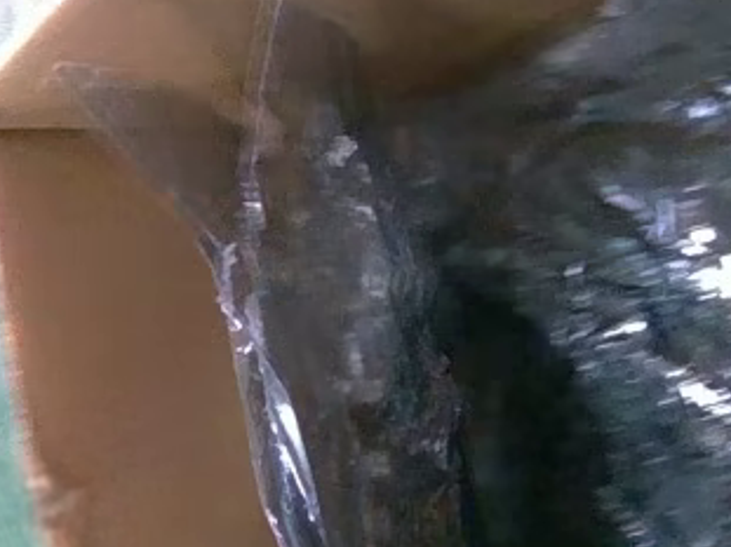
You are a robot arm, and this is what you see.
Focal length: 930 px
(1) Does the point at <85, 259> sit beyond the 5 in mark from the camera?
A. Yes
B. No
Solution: A.
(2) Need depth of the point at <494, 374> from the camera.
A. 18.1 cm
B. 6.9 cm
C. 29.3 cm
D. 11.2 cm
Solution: C.
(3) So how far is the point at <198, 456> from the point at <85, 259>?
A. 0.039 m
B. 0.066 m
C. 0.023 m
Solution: B.
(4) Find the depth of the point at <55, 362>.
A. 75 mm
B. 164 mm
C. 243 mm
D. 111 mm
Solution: C.
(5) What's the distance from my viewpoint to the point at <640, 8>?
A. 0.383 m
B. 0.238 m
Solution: B.
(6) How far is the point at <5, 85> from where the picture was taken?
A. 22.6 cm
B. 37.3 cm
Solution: A.
